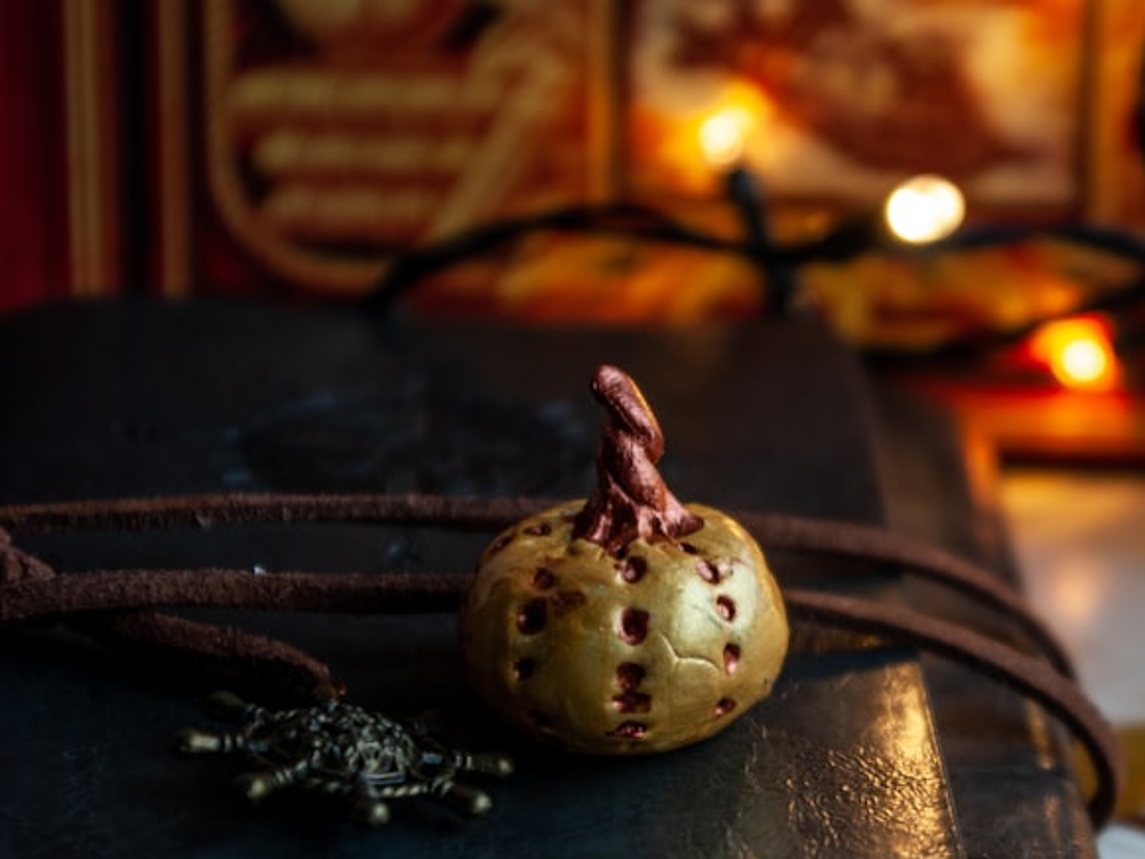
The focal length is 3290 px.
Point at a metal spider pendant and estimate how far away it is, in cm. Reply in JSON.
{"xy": [343, 755], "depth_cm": 27.9}
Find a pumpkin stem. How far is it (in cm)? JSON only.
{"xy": [629, 473], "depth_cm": 28.6}
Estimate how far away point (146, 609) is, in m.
0.301
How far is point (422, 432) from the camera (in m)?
0.375
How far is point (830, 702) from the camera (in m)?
0.309
